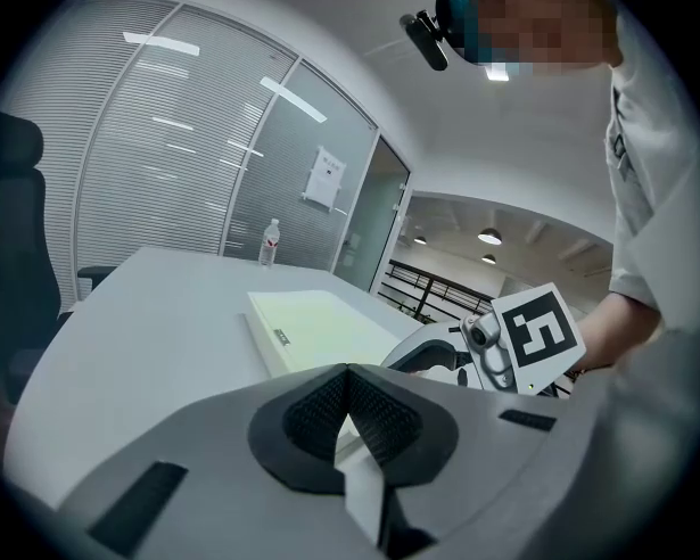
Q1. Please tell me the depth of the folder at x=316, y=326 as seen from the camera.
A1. It's about 31 centimetres away.

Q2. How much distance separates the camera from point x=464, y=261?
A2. 464 centimetres from the camera.

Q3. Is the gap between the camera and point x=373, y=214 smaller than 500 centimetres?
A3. Yes.

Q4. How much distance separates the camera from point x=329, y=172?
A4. 137 centimetres or so.

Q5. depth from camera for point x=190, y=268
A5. Around 44 centimetres.

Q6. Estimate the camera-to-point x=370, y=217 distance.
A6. It's about 206 centimetres away.

